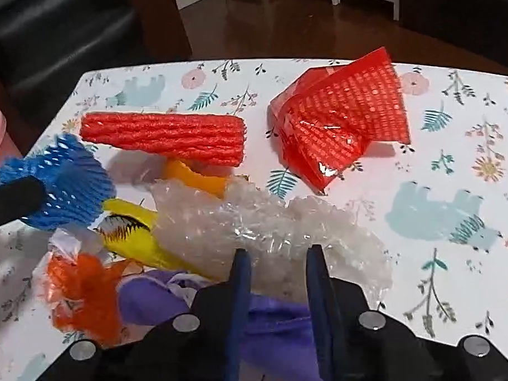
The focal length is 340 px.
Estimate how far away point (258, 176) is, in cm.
21.1
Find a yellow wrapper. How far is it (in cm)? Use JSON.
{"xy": [133, 235], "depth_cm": 17.0}
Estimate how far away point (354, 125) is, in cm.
18.8
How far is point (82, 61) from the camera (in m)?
0.987
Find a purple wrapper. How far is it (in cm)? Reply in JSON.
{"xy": [278, 330], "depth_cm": 12.2}
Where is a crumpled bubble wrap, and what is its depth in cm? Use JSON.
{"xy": [272, 229], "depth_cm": 13.5}
